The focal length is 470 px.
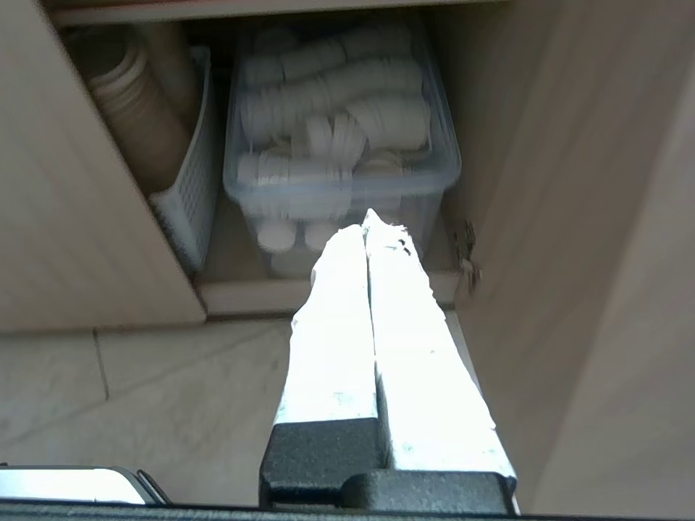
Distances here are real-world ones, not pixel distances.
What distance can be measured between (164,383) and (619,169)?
2.324 feet

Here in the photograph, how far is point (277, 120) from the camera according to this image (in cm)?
68.3

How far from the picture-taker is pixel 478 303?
65.5 centimetres

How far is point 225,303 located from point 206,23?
491mm

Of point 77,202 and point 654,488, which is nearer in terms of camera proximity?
point 654,488

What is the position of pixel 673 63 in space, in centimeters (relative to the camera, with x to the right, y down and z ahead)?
(18.4, -11.2, 26.7)

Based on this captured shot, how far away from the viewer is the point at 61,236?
55.1 centimetres

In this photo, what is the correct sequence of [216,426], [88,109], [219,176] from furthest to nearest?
[219,176] → [216,426] → [88,109]

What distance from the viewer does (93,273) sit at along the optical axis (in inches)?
24.49

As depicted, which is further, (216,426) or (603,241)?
(216,426)

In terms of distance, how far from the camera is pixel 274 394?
74.3cm

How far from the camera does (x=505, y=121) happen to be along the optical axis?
50.5 centimetres

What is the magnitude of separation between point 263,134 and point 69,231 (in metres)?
0.29

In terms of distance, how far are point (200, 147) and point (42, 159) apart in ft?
0.89

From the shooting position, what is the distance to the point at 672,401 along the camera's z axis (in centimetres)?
31.4

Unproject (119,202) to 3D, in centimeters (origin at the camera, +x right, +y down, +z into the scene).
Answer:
(-25.7, -6.6, 50.8)

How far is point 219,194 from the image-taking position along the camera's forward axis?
83.2 cm

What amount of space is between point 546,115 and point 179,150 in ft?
1.57

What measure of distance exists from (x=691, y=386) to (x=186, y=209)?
0.60 metres

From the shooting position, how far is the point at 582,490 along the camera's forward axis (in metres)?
0.44

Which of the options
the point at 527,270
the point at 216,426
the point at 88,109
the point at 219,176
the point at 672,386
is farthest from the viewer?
the point at 219,176

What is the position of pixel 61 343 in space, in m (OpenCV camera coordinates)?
(-0.510, 0.148, 0.794)

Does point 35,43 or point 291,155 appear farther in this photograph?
point 291,155
